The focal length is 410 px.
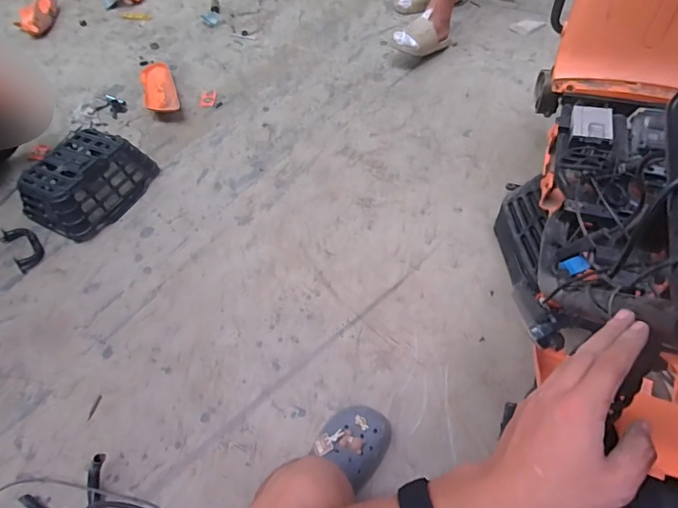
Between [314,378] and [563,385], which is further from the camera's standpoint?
[314,378]

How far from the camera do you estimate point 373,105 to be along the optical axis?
1343 mm

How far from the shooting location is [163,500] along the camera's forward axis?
0.74 metres

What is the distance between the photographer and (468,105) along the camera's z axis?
1330 millimetres

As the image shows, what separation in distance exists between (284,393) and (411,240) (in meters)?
0.47

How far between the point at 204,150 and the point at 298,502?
1110mm

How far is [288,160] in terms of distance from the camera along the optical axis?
3.978 ft

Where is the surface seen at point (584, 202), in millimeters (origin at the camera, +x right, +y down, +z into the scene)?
(417, -88, 710)

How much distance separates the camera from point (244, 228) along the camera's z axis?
1083 millimetres

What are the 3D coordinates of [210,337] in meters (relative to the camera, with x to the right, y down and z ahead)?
(-0.289, 0.188, 0.923)

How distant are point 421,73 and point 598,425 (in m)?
1.38

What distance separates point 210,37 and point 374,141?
33.92 inches

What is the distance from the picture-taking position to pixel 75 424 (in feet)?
2.67

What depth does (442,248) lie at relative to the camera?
1026 millimetres

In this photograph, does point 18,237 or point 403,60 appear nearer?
point 18,237

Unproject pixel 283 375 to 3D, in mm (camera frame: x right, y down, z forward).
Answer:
(-117, 255, 867)

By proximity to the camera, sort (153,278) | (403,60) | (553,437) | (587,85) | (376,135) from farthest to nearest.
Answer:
(403,60) → (376,135) → (153,278) → (587,85) → (553,437)

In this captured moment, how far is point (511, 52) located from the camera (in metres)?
1.46

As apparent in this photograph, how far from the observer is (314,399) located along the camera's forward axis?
0.84 meters

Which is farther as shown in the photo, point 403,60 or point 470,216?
point 403,60

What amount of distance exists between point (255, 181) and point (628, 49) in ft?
2.93

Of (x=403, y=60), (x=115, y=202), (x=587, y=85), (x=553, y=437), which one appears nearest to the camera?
(x=553, y=437)

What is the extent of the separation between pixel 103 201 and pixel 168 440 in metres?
0.64
